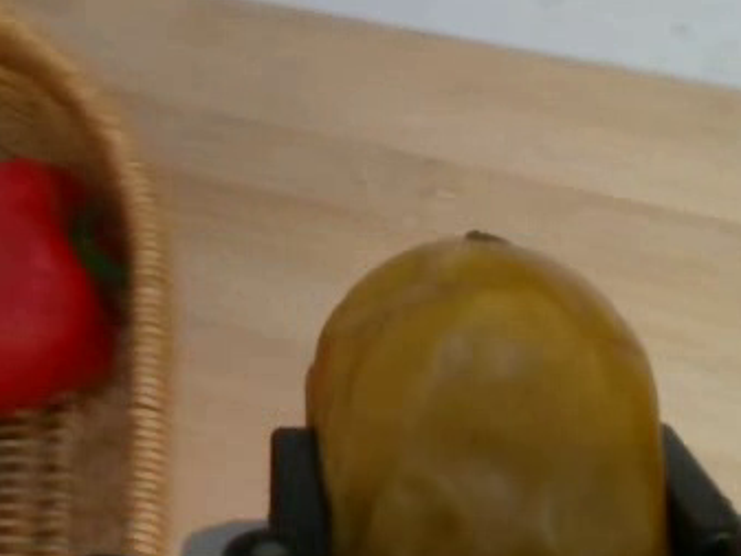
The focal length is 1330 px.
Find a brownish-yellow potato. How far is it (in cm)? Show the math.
Position in the image: (482, 398)
Edge pixels: (329, 486), (660, 460)
Size in pixels = sqrt((660 - 329)^2 + (486 - 460)^2) = 332 px
True size ≈ 3.8 cm
Depth = focal length * true size / size in pixels = 1330 * 3.8 / 332 = 15.2 cm
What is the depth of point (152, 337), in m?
0.35
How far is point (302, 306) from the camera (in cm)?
42.4
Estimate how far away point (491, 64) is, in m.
0.44
